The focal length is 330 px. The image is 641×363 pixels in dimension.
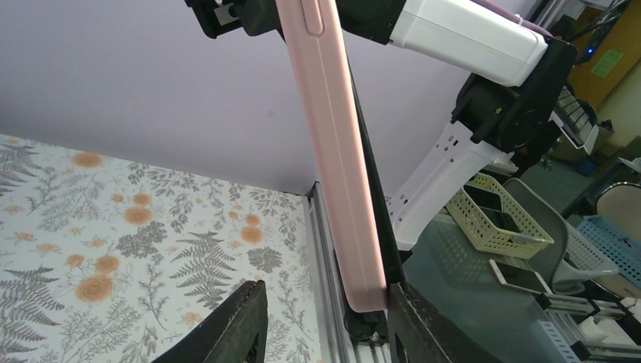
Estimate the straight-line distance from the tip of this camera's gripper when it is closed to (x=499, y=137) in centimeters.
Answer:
36.3

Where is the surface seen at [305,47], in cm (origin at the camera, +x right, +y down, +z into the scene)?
(-0.4, -3.0, 7.3)

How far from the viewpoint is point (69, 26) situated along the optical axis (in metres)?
0.560

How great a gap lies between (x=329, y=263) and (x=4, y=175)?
1.835 feet

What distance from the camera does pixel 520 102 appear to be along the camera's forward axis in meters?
0.355

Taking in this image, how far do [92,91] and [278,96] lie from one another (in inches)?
14.07

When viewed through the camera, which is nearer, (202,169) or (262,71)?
(262,71)

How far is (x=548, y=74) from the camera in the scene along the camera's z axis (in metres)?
0.338

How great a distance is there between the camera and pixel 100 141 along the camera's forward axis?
685 mm

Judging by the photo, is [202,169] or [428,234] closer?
[202,169]

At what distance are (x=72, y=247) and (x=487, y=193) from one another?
1.003m

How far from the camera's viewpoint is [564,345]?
66.2cm

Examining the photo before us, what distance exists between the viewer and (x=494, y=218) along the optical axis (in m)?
0.918

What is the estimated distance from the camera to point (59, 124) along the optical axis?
65.1 centimetres

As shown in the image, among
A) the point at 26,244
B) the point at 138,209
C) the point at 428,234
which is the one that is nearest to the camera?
the point at 26,244

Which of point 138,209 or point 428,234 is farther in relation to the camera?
point 428,234

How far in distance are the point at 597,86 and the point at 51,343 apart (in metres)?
5.839

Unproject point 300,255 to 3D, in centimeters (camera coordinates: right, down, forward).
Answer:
(-4.0, 14.1, 61.5)

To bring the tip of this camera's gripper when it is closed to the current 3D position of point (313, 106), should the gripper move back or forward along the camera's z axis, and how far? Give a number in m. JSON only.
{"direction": "back", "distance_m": 0.017}

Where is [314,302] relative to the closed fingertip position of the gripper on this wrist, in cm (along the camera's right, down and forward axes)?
(-1.3, 16.8, 44.6)

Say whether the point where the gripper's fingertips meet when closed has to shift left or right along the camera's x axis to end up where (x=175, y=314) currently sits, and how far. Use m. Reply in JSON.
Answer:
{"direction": "left", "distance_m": 0.202}

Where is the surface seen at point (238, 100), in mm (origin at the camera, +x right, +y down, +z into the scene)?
(-173, -165, 679)

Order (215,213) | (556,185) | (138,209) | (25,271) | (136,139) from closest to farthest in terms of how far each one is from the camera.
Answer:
(25,271) < (138,209) < (215,213) < (136,139) < (556,185)

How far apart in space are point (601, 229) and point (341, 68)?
5.392ft

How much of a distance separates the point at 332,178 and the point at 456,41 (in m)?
0.279

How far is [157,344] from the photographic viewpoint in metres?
0.407

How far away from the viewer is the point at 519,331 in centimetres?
65.1
